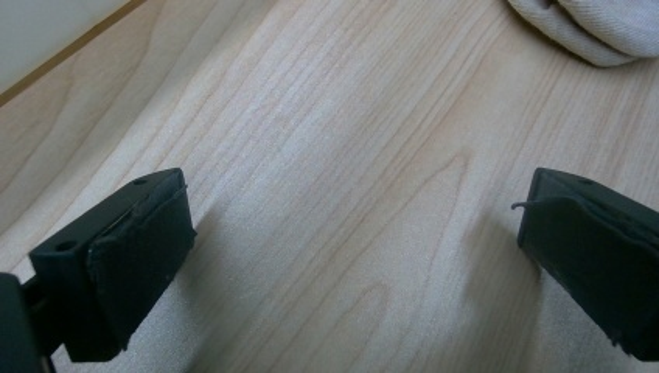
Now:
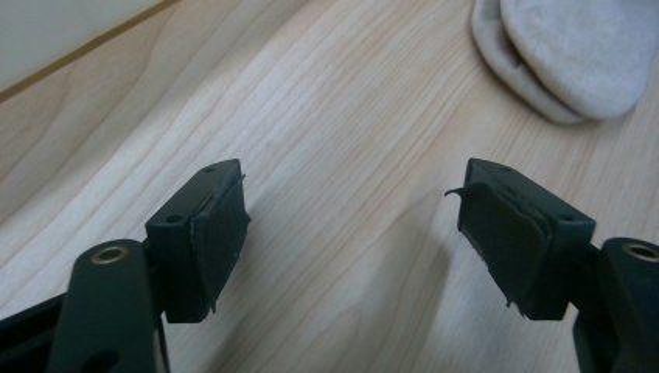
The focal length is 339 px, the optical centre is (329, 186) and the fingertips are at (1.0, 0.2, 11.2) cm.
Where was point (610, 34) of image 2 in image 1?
out of view
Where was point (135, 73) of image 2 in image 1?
[137, 58]
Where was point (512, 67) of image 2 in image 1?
[542, 8]
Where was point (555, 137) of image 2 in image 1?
[601, 81]
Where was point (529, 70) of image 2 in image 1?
[562, 10]
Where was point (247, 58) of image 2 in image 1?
[250, 30]
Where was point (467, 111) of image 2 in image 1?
[493, 62]
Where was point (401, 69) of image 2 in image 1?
[417, 23]
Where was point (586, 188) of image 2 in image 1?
[642, 136]
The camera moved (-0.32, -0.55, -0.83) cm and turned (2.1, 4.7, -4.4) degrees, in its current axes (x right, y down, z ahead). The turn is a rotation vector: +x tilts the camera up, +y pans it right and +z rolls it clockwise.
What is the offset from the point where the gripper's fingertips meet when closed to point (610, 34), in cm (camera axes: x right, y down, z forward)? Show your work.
Match in image 1: out of view, so can't triangulate
Depth by eye ≈ 14.6 cm
Right of the camera = (x − centre x) × depth / focal length = (610 − 329) × 14.6 / 339 = 12.1 cm
Down from the camera = (y − centre y) × depth / focal length = (34 − 186) × 14.6 / 339 = -6.5 cm
Offset = (right, down, depth) − fingertips = (12.1, -6.5, 14.6) − (1.0, 0.2, 11.2) = (11.1, -6.7, 3.4) cm
If I closed now, would that point be between the fingertips? no
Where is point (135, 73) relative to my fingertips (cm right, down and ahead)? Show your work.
Match in image 1: (137, 58)
Lens distortion: small
Corrected for the turn = (137, 58) rotated by (-2.1, -4.7, 4.4) degrees = (112, 50)
Disparity in x = 112 − 135 = -23 px
Pixels from centre = 112 − 329 = -217 px
Depth = (focal length × move right − pixels from centre × move ahead) / disparity = (339 × (-0.32) − (-217) × (-0.83)) / (-23) = (-108.48 − 180.11) / (-23) = -288.59 / (-23) = 12.5 cm
Right of the camera = (x − centre x) × depth / focal length = (135 − 329) × 12.5 / 339 = -7.2 cm
Down from the camera = (y − centre y) × depth / focal length = (73 − 186) × 12.5 / 339 = -4.2 cm
Offset = (right, down, depth) − fingertips = (-7.2, -4.2, 12.5) − (1.0, 0.2, 11.2) = (-8.2, -4.4, 1.3) cm
If I closed now, would that point be between the fingertips? no
